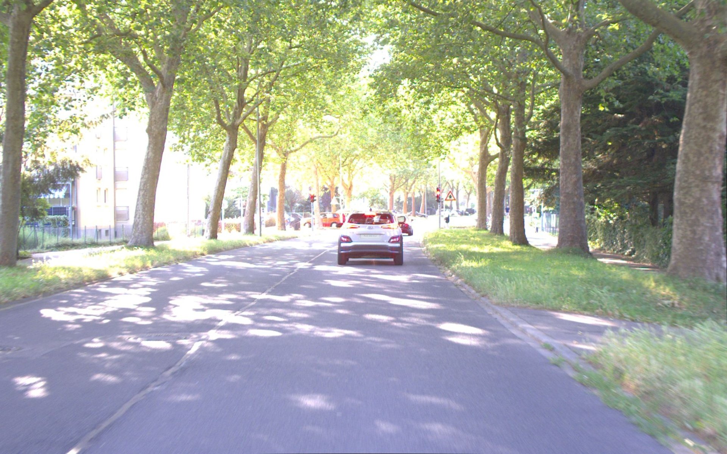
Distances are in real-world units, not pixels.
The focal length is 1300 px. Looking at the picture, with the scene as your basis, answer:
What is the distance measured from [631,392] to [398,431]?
92.8 inches

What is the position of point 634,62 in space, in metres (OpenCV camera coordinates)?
(9.39, -5.44, 44.54)

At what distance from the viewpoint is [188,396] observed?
36.3ft

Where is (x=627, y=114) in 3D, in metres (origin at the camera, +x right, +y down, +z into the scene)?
(10.54, -4.26, 51.35)

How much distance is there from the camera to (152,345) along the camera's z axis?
15.3 meters

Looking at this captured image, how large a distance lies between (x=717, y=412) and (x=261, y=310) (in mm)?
12986

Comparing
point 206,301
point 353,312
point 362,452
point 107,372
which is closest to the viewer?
point 362,452

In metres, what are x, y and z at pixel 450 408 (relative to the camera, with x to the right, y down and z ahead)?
(0.71, 1.47, 10.33)

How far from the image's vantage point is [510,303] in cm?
2081

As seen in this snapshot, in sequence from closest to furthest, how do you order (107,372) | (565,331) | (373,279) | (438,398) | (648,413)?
(648,413), (438,398), (107,372), (565,331), (373,279)

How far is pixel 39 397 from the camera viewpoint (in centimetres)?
1103

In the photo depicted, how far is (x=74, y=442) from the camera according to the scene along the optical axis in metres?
8.89

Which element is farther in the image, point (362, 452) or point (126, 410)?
point (126, 410)

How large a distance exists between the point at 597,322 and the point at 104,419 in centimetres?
1088

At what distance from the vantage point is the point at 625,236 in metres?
61.3

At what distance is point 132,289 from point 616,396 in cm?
1761

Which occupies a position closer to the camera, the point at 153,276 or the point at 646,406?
the point at 646,406

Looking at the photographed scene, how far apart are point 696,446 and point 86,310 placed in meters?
14.1

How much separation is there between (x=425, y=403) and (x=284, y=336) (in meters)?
6.17

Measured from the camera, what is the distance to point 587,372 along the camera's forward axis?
12167 millimetres

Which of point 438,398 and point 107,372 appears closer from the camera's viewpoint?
point 438,398

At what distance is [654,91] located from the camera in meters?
45.8

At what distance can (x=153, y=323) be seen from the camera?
60.4ft
